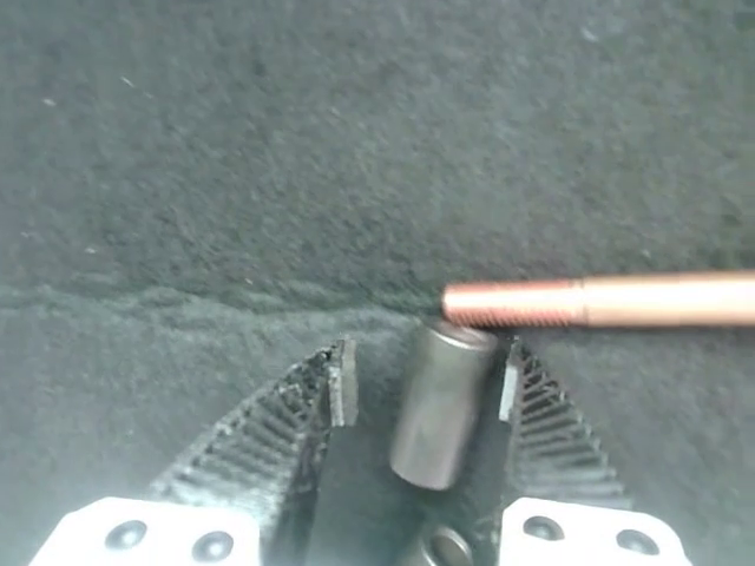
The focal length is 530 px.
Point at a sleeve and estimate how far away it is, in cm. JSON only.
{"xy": [439, 407], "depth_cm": 13.3}
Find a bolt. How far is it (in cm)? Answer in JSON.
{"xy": [602, 301], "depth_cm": 12.2}
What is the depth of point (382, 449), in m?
0.16
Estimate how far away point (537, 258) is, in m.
0.13
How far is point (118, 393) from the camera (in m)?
0.19
